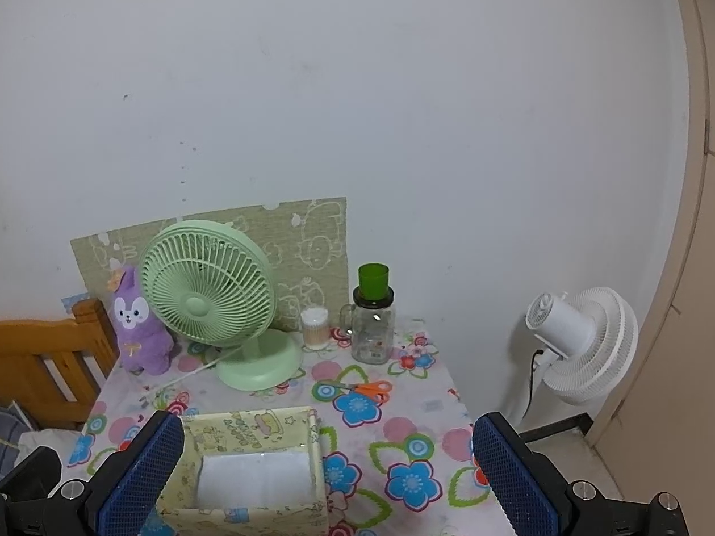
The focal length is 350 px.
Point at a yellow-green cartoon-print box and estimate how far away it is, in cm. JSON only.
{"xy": [239, 432], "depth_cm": 46.3}
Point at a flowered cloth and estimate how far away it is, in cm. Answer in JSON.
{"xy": [419, 530], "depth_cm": 37.9}
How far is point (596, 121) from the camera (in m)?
0.549
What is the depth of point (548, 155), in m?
0.600
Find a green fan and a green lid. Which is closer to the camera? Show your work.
Green fan: at (208, 283), depth ≈ 44.9 cm
Green lid: at (372, 276), depth ≈ 57.2 cm
Compare the depths: 44.9 < 57.2
Closer to the camera: green fan
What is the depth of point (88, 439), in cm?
51.5
